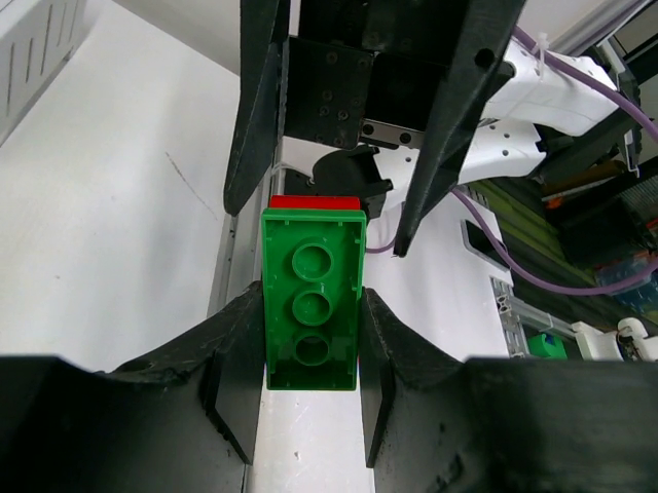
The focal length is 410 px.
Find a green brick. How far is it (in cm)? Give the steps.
Position in the image: (314, 249)
Edge pixels: (264, 299), (359, 299)
Apparent size = 359 - 264 = 95 px
Actual size ≈ 3.1 cm
Depth = focal length × actual size / apparent size = 410 × 3.1 / 95 = 13.4 cm
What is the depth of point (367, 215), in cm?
45.1
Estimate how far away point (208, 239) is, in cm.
45.7
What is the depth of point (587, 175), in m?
3.895
